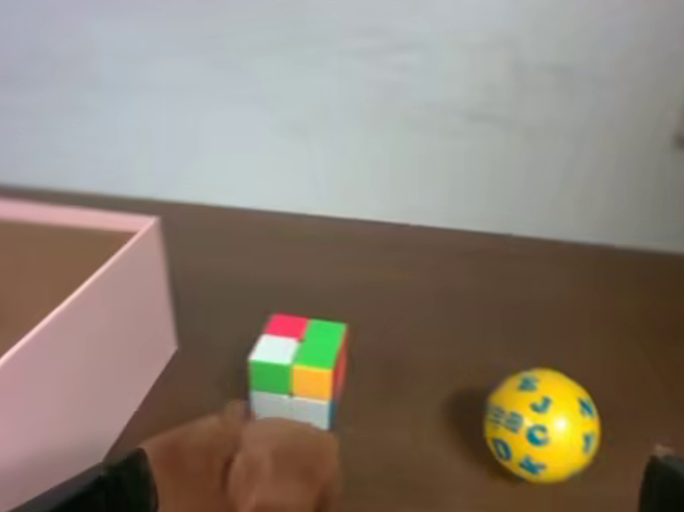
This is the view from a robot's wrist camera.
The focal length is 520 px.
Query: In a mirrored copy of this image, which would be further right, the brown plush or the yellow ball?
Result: the brown plush
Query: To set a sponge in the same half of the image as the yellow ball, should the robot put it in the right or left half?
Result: right
